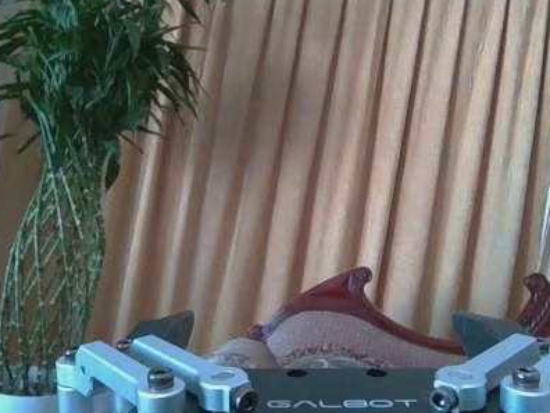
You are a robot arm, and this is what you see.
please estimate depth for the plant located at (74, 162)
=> 1.846 metres
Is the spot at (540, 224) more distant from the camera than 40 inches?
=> Yes
